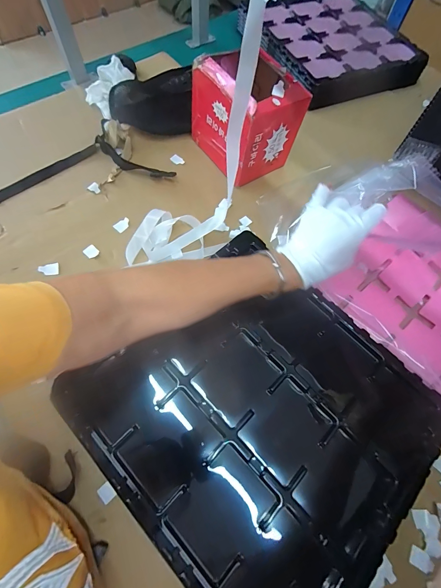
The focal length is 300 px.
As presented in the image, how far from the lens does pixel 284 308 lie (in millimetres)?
470

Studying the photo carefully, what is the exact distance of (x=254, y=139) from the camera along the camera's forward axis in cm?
44.8

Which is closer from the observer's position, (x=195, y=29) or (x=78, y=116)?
(x=78, y=116)

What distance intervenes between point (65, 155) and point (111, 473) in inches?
20.21

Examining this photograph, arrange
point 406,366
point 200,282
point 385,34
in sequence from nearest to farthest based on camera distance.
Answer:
point 200,282 < point 406,366 < point 385,34

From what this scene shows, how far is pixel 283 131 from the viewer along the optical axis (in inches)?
18.64

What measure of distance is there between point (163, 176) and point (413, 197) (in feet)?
1.488

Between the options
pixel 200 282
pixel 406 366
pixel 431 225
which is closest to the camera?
pixel 200 282

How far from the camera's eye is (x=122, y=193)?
519mm

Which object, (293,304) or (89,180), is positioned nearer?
(293,304)

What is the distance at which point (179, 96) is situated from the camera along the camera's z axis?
595 mm

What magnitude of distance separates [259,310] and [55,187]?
0.401 meters

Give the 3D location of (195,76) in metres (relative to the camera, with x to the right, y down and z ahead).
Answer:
(-0.039, -0.342, 0.457)

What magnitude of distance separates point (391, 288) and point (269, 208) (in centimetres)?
23.8

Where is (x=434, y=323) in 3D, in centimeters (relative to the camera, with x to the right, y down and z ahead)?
(32.2, 4.4, 43.6)

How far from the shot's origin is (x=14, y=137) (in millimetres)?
543

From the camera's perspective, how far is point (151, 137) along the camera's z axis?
561mm

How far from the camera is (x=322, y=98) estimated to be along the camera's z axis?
1.999ft

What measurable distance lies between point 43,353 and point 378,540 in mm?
364

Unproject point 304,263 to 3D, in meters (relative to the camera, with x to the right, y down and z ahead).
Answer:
(0.101, -0.037, 0.350)

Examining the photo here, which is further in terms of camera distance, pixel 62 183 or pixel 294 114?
pixel 62 183

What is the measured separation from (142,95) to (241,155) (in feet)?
0.979

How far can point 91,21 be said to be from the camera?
2.018 metres
